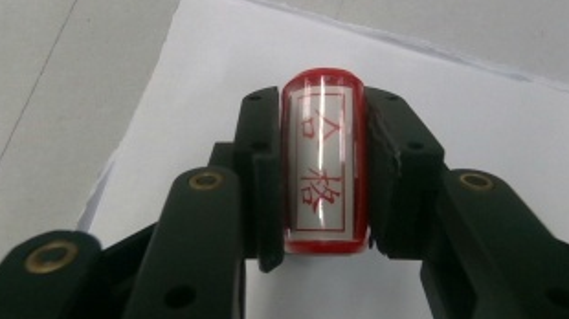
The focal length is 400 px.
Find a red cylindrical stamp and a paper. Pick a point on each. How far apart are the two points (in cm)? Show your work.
Red cylindrical stamp: pixel (322, 96), depth: about 10.4 cm
Paper: pixel (338, 307), depth: about 12.2 cm
Offset across the image: about 6.2 cm
Depth offset = 12.2 - 10.4 = 1.8 cm
Distance = sqrt(offset across the image^2 + depth offset^2) = sqrt(6.2^2 + 1.8^2) = 6.5 cm
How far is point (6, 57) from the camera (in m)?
0.14
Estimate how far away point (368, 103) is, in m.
0.11
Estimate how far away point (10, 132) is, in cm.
13.1
